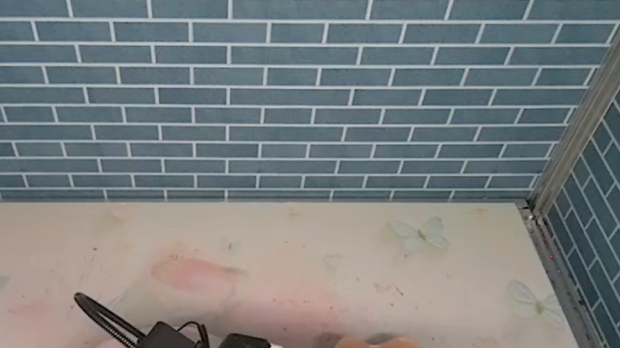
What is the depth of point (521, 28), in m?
0.984
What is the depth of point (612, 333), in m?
1.059
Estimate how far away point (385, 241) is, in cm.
118.6
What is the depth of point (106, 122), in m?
1.121
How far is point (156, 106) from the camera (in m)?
1.096
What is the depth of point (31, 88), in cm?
107.1
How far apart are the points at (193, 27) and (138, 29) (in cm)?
8.7
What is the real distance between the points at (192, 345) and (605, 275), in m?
0.804
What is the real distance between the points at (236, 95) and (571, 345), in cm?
71.5
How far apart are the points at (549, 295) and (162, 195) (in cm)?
75.3
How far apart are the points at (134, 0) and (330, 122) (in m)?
0.400
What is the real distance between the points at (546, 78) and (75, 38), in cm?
79.7
